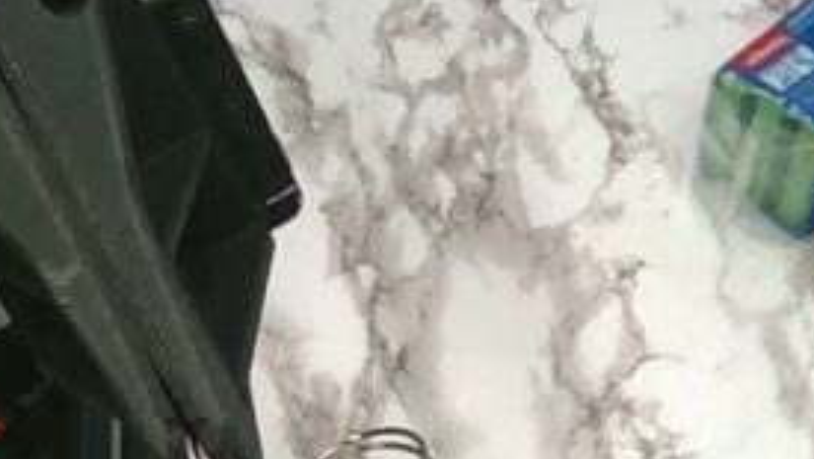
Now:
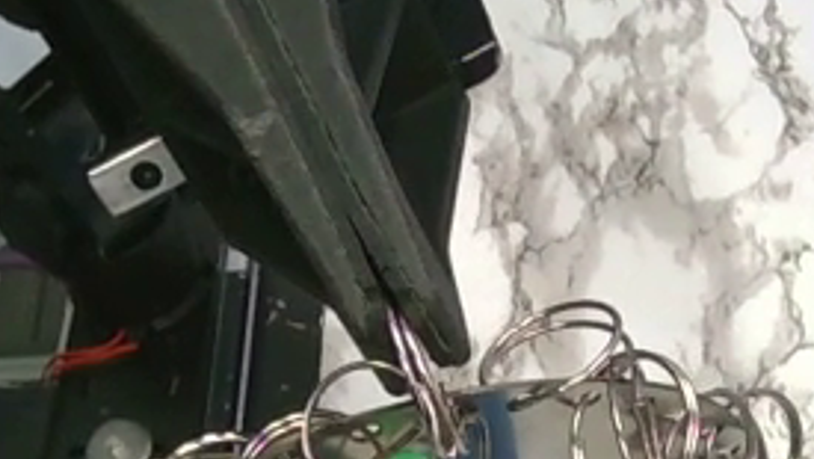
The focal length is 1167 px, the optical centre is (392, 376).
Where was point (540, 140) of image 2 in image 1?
[381, 183]
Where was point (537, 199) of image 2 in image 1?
[384, 241]
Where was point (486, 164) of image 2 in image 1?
[332, 211]
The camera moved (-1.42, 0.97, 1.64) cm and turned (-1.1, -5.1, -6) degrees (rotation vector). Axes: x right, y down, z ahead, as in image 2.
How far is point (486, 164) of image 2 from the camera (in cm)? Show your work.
Match in image 1: (332, 211)
Lens distortion: small
With the camera's turn undone = (332, 211) rotated by (1.1, 5.1, 6) degrees = (455, 188)
Disparity in x = 455 - 486 = -31 px
Pixels from centre = 455 - 392 = 63 px
Depth = (focal length * move right - pixels from centre * move ahead) / disparity = (1167 * (-1.42) - 63 * 1.64) / (-31) = (-1657.14 - 103.32) / (-31) = -1760.46 / (-31) = 56.8 cm
